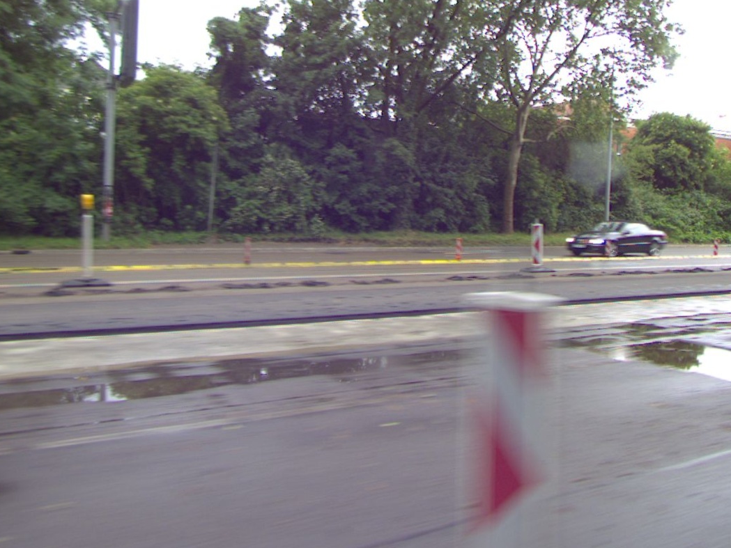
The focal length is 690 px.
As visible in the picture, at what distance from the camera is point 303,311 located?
982 centimetres

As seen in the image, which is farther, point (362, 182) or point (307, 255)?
point (362, 182)

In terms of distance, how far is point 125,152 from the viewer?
2344cm

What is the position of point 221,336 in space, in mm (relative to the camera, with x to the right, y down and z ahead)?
(-1742, 715, 8217)

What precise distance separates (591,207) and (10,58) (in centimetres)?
2940

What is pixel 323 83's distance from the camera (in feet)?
113

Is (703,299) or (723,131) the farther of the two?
(723,131)

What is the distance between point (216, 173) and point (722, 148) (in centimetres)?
3971

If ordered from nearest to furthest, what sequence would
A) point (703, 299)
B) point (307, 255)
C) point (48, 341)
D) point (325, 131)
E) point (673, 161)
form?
point (48, 341)
point (703, 299)
point (307, 255)
point (325, 131)
point (673, 161)

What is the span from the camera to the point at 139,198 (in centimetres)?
2629

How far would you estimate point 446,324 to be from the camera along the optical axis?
9762mm

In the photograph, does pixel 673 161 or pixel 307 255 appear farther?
pixel 673 161

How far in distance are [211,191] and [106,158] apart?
14.0 feet

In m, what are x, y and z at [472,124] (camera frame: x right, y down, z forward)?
(5.68, -7.67, 36.48)

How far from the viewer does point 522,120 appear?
133 ft

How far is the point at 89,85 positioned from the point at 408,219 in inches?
562

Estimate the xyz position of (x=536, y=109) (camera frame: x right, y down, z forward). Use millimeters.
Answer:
(9966, -9257, 40025)

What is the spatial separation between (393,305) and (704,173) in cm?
4452

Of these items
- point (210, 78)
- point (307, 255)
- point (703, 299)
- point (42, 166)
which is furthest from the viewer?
point (210, 78)

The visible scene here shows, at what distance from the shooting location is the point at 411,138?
29.8 metres

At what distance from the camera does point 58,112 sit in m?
21.6

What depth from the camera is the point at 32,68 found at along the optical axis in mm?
24527

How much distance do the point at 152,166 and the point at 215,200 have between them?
8.76 feet
